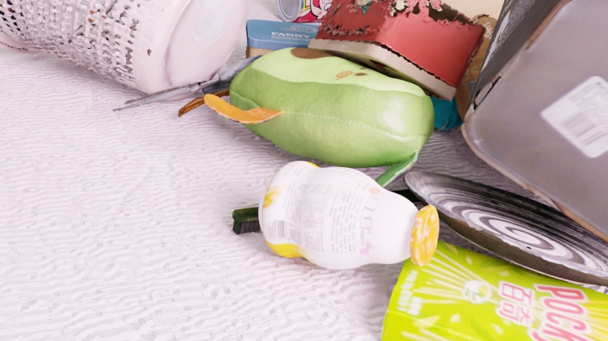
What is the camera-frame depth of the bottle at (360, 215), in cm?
39.1
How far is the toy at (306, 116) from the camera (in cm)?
53.0
